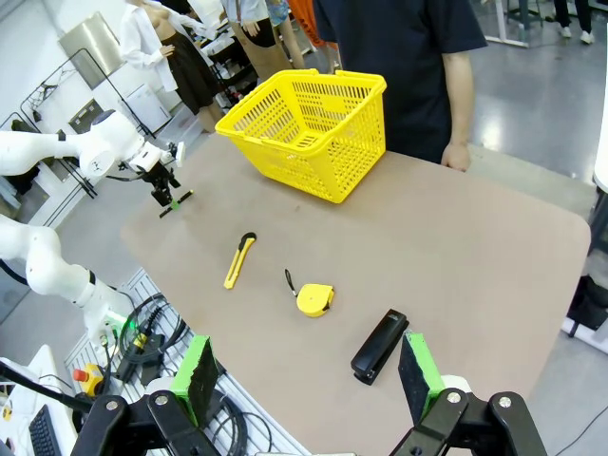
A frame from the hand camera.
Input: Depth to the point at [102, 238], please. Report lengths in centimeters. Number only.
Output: 288.8
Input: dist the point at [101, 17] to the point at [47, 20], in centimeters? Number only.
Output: 66.9
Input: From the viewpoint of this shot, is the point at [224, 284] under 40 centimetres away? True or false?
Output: false
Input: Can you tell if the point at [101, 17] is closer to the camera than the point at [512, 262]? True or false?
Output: false
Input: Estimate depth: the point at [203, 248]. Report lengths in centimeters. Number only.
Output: 82.9
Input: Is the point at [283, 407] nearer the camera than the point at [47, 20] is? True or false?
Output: true
